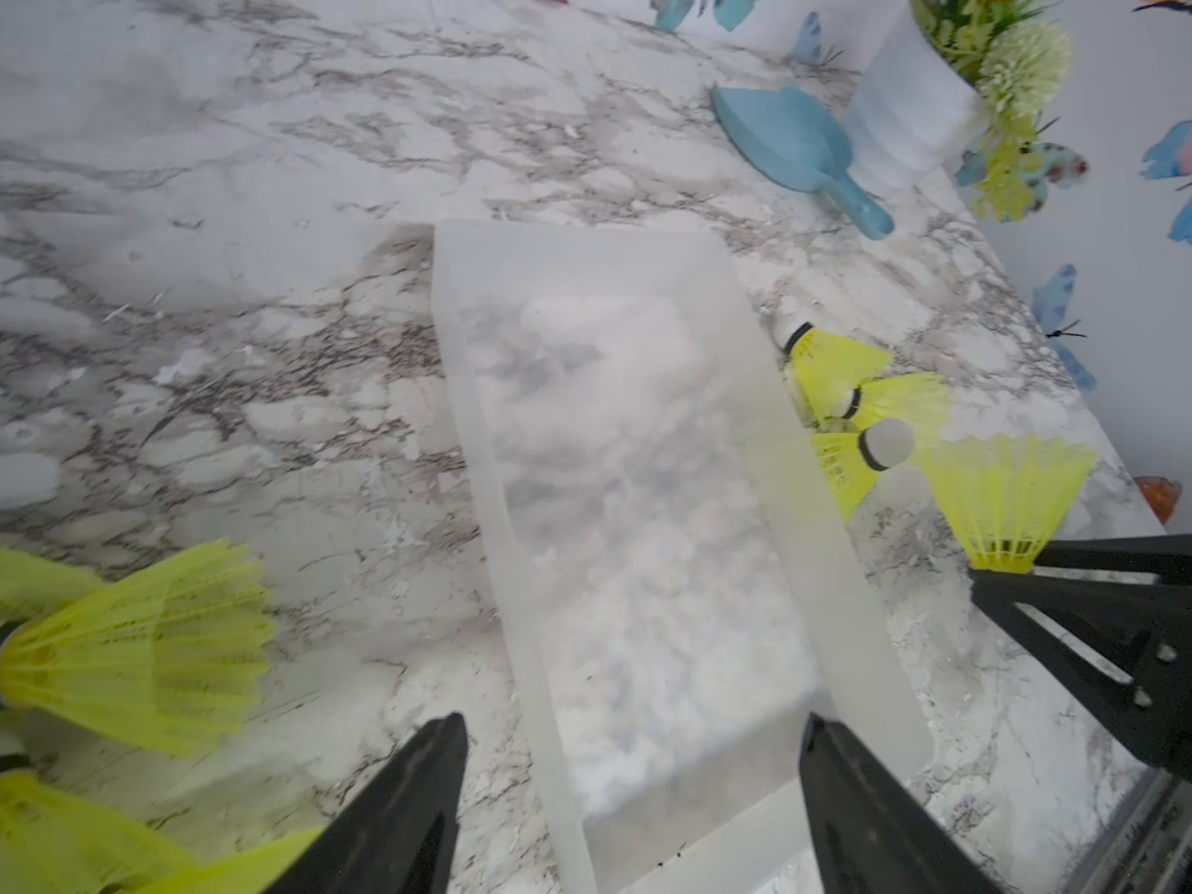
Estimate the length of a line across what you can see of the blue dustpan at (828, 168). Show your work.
Real size ≈ 19.1 cm
Endpoints: (728, 88), (891, 218)
Size in the image = √((891 - 728)² + (218 - 88)²) = 208 px
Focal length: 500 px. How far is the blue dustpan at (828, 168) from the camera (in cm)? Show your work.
Distance = focal length × real size / size in the image = 500 × 19.1 / 208 = 45.9 cm
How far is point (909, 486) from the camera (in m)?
0.38
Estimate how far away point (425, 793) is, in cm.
8.2
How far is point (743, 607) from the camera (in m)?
0.29
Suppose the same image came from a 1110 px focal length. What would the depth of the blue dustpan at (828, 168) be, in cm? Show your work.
Distance = focal length × real size / size in the image = 1110 × 19.1 / 208 = 101.9 cm
